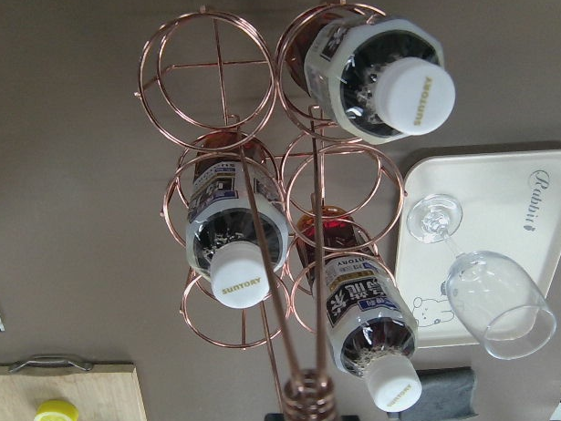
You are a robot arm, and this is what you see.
> Does the spot at pixel (339,172) or the spot at pixel (75,335) sit farther from the camera? Answer in a sentence.
Of the spot at pixel (339,172) and the spot at pixel (75,335), the one sitting further away is the spot at pixel (75,335).
> From this vantage point, how far off is the spot at pixel (505,119)? Round it. Answer in a sentence.
The camera sees the spot at pixel (505,119) at a depth of 19 inches.
> How far is the spot at pixel (399,14) from me, looking through this camera? Round it. Answer in a sentence.
The spot at pixel (399,14) sits 16 inches from the camera.
> The spot at pixel (462,122) or the spot at pixel (526,411): which one is nearer the camera? Answer in a sentence.
Measured from the camera, the closer of the spot at pixel (462,122) and the spot at pixel (526,411) is the spot at pixel (462,122).
> how far between the spot at pixel (339,172) and the spot at pixel (526,411)
Round it. Reply in plain English.
Straight-line distance, the spot at pixel (339,172) to the spot at pixel (526,411): 23 inches.
> I want to know how far the spot at pixel (75,335) is from the spot at pixel (324,61). Round it. Answer in a sentence.
Going straight from the spot at pixel (75,335) to the spot at pixel (324,61) covers 21 inches.
> I need to know if the spot at pixel (324,61) is closer than 7 inches to the camera. Return a boolean.
false
> How far are the spot at pixel (505,119) and the spot at pixel (462,122) from each other? Round it. Answer in a sentence.
Measured in 3D, the distance from the spot at pixel (505,119) to the spot at pixel (462,122) is 2 inches.
